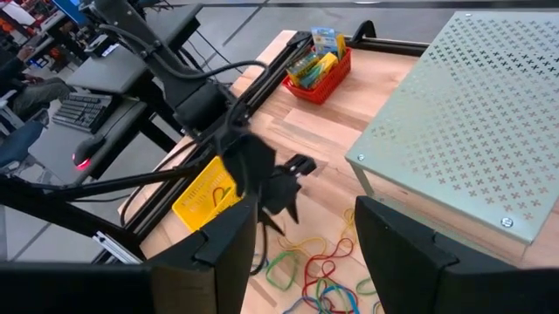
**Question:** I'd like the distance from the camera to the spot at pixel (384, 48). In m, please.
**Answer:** around 0.680 m

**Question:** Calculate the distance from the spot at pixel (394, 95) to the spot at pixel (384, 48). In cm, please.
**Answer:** around 32.3 cm

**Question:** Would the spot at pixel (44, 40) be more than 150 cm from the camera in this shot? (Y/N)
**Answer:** Y

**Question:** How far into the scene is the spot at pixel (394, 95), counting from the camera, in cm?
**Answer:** around 42.0 cm

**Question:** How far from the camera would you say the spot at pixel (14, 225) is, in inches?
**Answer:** around 117.2 in

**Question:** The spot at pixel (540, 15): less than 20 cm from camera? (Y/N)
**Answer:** N

